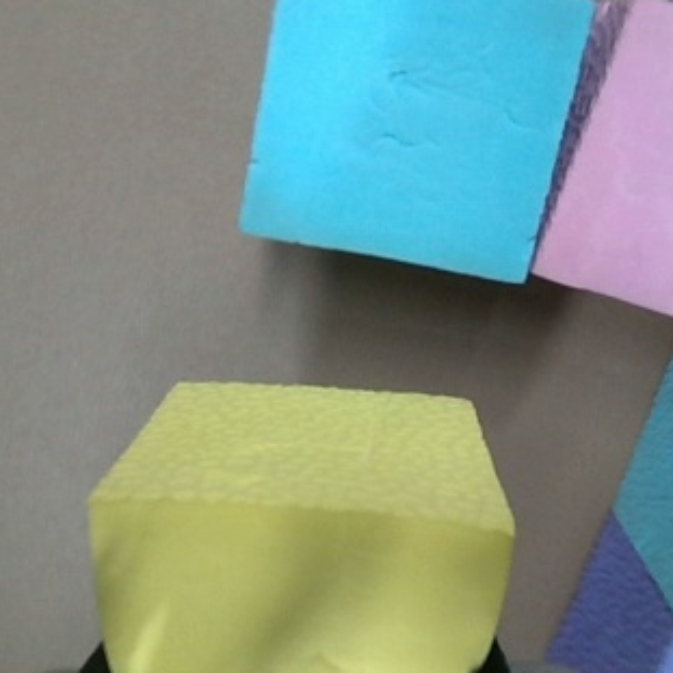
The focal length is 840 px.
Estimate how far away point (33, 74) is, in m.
0.220
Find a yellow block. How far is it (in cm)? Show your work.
Position in the image: (301, 544)
Endpoints: (100, 603), (500, 603)
Size in the image = 500 - 100 = 400 px
Actual size ≈ 5.5 cm
Distance from the camera = focal length · actual size / size in the image = 840 · 5.5 / 400 = 11.6 cm
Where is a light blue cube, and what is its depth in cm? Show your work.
Position in the image: (416, 89)
Endpoints: (263, 85), (560, 144)
Size in the image = √((560 - 263)² + (144 - 85)²) = 303 px
Actual size ≈ 5.9 cm
Distance from the camera = focal length · actual size / size in the image = 840 · 5.9 / 303 = 16.4 cm
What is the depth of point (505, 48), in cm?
16.0
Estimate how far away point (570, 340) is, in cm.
24.1
